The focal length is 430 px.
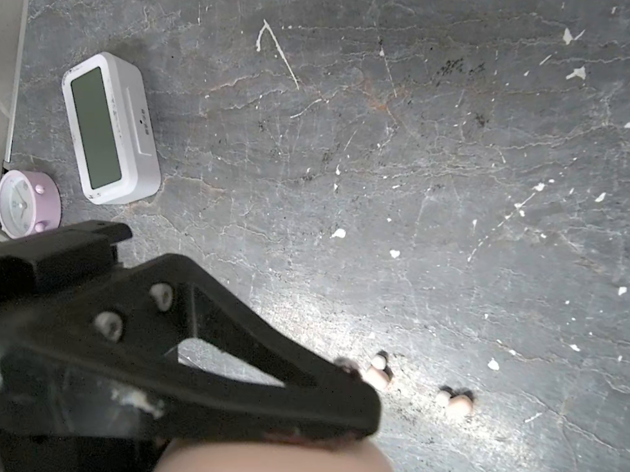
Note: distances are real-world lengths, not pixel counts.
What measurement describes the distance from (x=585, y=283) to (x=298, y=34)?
299 millimetres

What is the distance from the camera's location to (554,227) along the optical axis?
0.334 metres

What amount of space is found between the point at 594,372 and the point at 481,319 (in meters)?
0.082

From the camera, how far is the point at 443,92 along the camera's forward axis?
35.9cm

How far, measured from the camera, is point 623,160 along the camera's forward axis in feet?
1.043

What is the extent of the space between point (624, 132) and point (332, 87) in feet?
0.700

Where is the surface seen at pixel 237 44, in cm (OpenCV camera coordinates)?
(-7.8, -17.0, 42.7)

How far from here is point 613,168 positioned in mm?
320

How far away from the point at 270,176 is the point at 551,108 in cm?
22.9

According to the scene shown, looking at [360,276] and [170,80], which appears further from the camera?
[170,80]

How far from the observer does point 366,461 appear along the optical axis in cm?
9.3

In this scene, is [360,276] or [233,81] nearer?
[360,276]

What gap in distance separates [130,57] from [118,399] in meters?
0.483

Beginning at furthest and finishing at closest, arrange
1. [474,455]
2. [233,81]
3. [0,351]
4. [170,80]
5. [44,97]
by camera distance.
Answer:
[44,97]
[170,80]
[233,81]
[474,455]
[0,351]

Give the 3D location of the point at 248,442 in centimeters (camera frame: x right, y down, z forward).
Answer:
(-1.5, 4.2, 8.9)

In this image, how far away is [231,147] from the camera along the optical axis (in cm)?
43.5

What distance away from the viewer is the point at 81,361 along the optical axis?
3.12 inches

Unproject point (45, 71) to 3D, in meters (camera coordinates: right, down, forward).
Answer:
(-0.342, -0.192, 0.535)

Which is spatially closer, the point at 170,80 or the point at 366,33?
the point at 366,33

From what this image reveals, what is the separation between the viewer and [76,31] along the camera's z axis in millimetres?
510

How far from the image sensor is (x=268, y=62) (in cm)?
41.6

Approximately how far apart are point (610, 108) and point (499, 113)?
0.219ft

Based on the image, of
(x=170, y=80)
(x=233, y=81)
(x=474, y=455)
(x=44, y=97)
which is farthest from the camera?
(x=44, y=97)
